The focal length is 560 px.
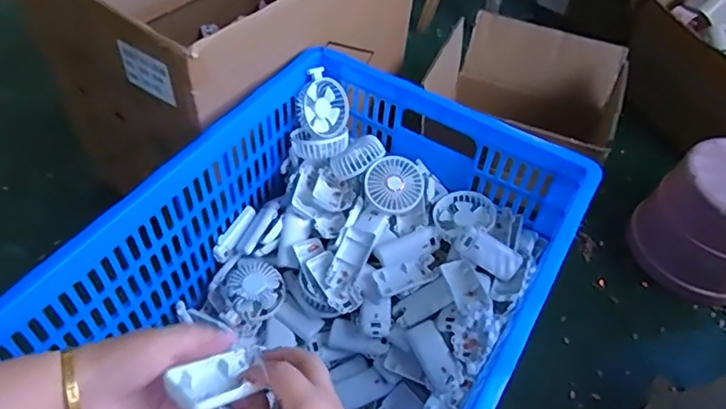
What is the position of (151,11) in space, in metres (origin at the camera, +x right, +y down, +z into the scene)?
(-0.393, -0.359, 1.048)

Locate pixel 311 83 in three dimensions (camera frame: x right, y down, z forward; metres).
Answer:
(-0.077, -0.180, 0.840)

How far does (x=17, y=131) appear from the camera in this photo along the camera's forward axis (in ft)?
3.927

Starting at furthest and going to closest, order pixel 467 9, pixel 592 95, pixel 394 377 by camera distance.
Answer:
1. pixel 467 9
2. pixel 592 95
3. pixel 394 377

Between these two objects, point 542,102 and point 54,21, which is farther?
point 542,102

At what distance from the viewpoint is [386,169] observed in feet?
2.724

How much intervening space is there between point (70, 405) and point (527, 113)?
1.029 meters

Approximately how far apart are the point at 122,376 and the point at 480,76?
3.249ft

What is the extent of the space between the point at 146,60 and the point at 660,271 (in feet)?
2.987

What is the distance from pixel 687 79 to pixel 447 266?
0.722 metres

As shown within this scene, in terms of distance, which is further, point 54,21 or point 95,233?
point 54,21

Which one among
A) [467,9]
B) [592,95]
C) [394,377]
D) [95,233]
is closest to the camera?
[95,233]

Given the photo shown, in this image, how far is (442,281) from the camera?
77.6cm

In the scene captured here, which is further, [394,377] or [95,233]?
[394,377]

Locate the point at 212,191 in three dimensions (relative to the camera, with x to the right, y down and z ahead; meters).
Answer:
(-0.206, -0.018, 0.773)

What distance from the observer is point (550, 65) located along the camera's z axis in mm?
1144

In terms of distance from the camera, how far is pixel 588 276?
104.0 cm

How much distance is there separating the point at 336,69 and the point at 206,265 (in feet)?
1.155

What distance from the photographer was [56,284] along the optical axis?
598 mm

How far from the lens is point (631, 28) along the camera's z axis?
1.244m

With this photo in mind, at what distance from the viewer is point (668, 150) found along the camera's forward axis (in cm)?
113.3

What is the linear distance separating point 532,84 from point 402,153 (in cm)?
45.6

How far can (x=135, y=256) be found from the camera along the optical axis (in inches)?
27.03
